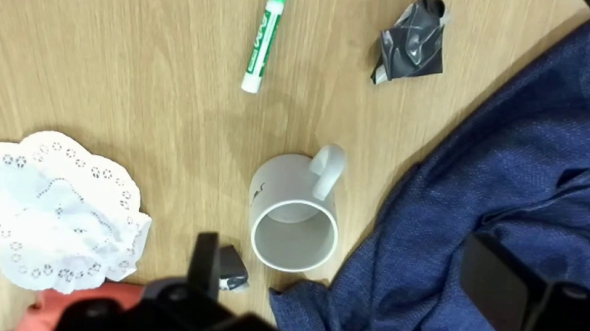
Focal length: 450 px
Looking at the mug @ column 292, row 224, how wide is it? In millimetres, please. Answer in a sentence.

The mug @ column 292, row 224 is roughly 88 millimetres across.

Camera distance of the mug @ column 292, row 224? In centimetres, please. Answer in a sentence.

The mug @ column 292, row 224 lies at roughly 55.0 centimetres from the camera.

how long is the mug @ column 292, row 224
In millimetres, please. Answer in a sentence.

The overall length of the mug @ column 292, row 224 works out to 131 millimetres.

